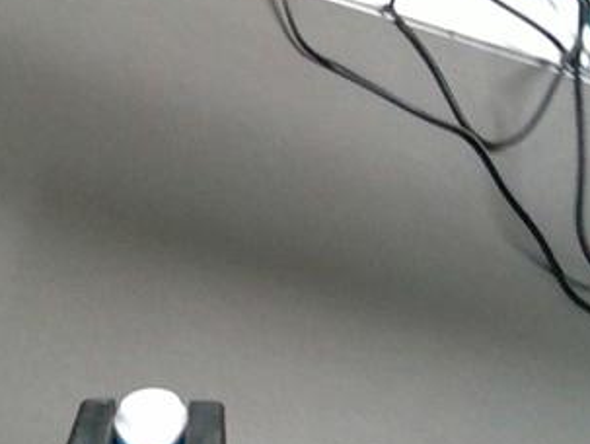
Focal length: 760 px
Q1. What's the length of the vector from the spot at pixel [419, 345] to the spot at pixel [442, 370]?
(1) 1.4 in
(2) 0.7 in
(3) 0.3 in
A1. (2)

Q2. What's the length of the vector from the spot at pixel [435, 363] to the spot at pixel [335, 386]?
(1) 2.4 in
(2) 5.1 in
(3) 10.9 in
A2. (1)

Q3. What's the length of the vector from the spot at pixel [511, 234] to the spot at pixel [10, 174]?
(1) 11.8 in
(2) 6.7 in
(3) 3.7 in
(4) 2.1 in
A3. (1)

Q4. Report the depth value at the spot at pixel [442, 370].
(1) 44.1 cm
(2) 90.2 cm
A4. (1)

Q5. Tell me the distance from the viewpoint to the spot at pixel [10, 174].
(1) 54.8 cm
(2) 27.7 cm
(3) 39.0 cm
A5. (3)

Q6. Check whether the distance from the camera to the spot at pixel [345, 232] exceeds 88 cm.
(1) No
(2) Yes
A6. (1)

